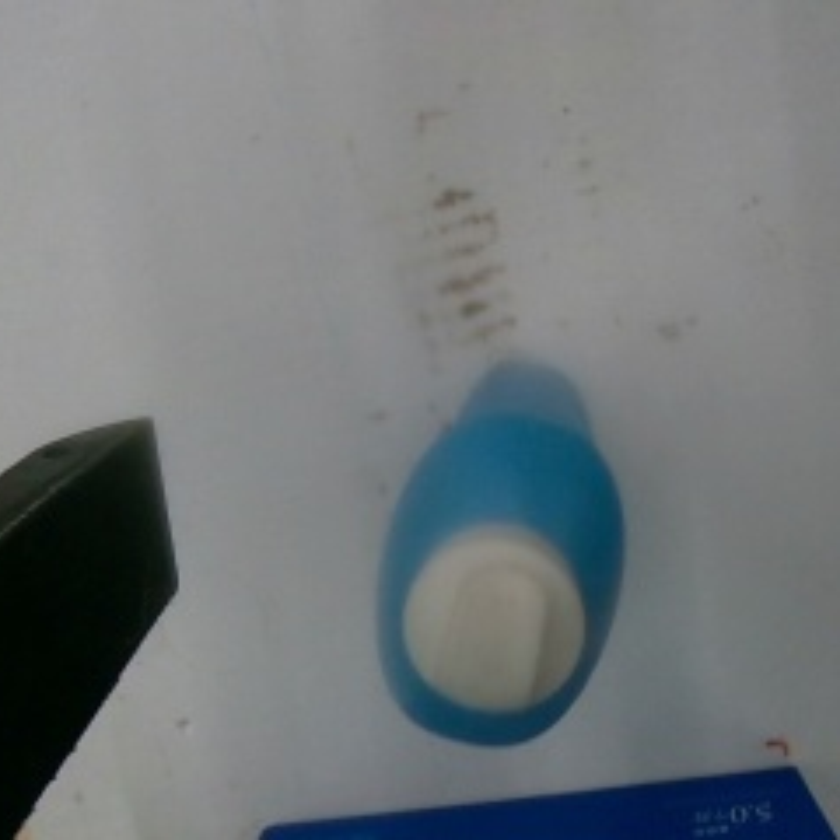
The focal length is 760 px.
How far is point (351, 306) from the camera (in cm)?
32.0
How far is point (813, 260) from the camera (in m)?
0.30
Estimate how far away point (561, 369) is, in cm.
31.5
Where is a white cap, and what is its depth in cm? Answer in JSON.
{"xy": [495, 610], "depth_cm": 13.3}
